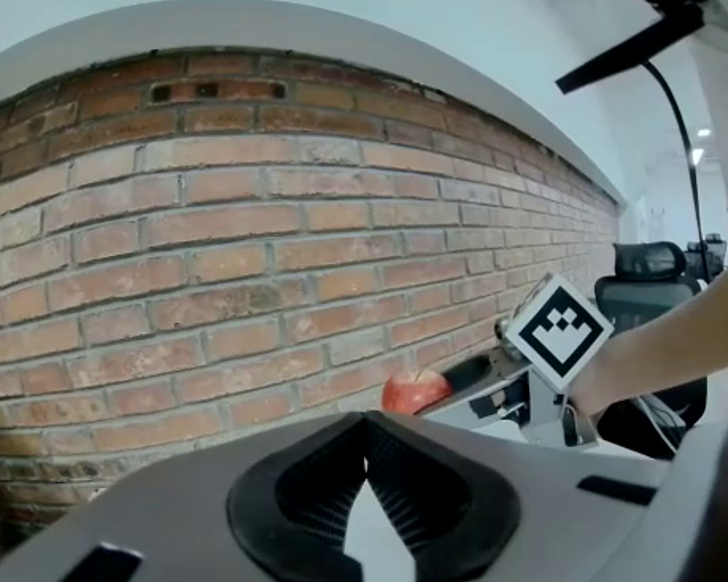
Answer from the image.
The point at x=280, y=419 and the apple at pixel x=414, y=391 are 10.4in apart.
The distance from the camera to the point at x=525, y=277 exceeds that to the point at x=576, y=298 by 21.2in.
The camera is separated from the apple at pixel x=414, y=391 by 8.7in.
The distance from the camera to the point at x=280, y=419 is 14.3in.
The point at x=355, y=137 has a depth from the camera of 15.8in.
The depth of the point at x=159, y=252 is 10.9in.
